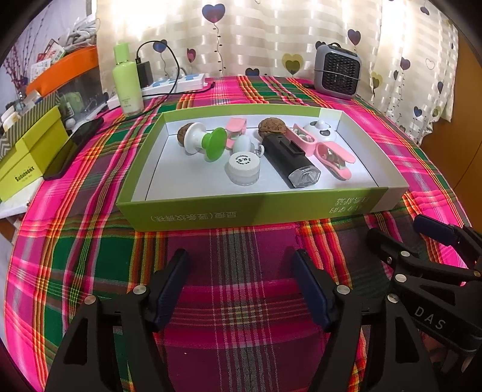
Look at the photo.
**Question:** With pixel x growing to the right, is the x of the grey fan heater minus the x of the white rounded gadget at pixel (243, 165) positive or negative?
**Answer:** Positive.

**Question:** If the grey fan heater and the white rounded gadget traded places, would the grey fan heater end up to the left or right of the white rounded gadget?
**Answer:** Left.

**Question:** Shooting from very close at one fixed distance, which of the white rounded gadget or the box at pixel (171, 189) would need fewer photos stitched together to cover all of it?
**Answer:** The white rounded gadget.

**Question:** If the white rounded gadget were tagged 'small' and the box at pixel (171, 189) tagged 'large', would the tags be wrong?
**Answer:** No.

